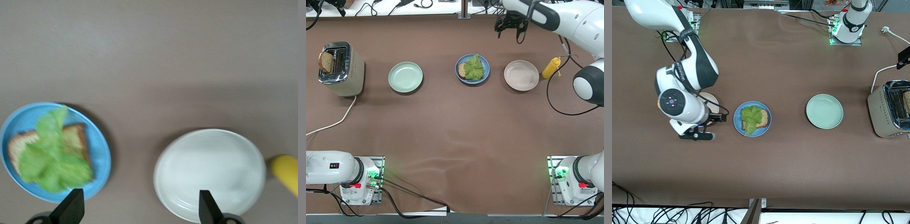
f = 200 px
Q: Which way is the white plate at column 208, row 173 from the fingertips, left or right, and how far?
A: 11.1 centimeters to the right
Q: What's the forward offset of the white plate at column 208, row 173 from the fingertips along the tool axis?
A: about 20.3 centimeters
